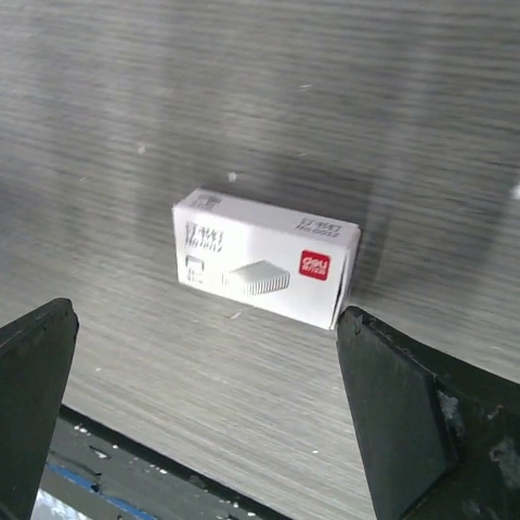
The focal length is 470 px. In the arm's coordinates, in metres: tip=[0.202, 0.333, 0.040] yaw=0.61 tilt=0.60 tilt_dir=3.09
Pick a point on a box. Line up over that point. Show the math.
Box: pixel (263, 254)
Spot straight below the gripper: (219, 298)
Gap right in the image ~ 0.014 m
Gap up in the image ~ 0.020 m
Image right, in the arm's axes = (cos(yaw), sin(yaw)) = (cos(0.61), sin(0.61)) = (0.820, 0.573)
Image up, in the arm's axes = (-sin(yaw), cos(yaw)) = (-0.573, 0.820)
Move = gap right * image right + gap up * image up = 0.014 * (0.820, 0.573) + 0.020 * (-0.573, 0.820) = (0.000, 0.024) m
Target = tip + move = (0.202, 0.333) + (0.000, 0.024) = (0.202, 0.357) m
Length of the move = sqrt(0.000**2 + 0.024**2) = 0.024 m
Lined up already (within 0.02 m)? 0.024 >= 0.02, so no
